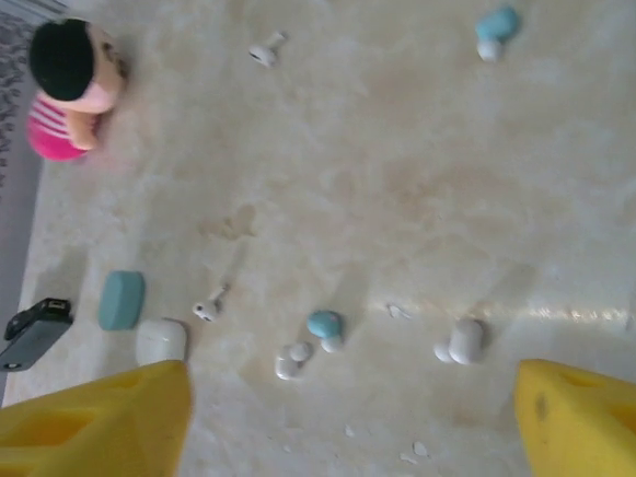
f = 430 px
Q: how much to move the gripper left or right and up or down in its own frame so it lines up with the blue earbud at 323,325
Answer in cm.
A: left: 2 centimeters and down: 10 centimeters
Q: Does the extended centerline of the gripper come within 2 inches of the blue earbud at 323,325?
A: no
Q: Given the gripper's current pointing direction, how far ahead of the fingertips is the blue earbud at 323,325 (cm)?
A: about 14 centimeters
